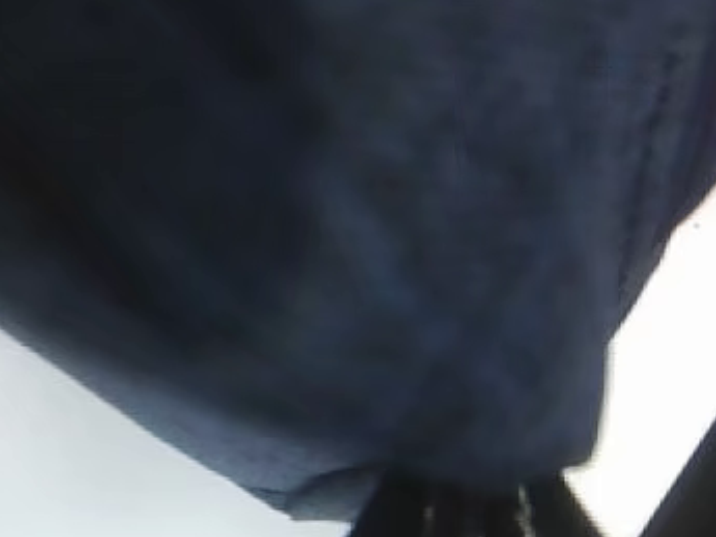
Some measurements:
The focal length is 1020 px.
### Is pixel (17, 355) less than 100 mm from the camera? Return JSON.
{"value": false}

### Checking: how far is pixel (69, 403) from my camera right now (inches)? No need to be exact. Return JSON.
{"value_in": 9}

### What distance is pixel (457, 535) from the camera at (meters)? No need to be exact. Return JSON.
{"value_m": 0.10}

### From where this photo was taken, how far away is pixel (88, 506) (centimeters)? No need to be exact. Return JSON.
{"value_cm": 23}

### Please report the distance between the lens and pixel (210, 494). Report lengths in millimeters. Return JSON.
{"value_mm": 236}

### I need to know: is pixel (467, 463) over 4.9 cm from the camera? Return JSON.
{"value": true}

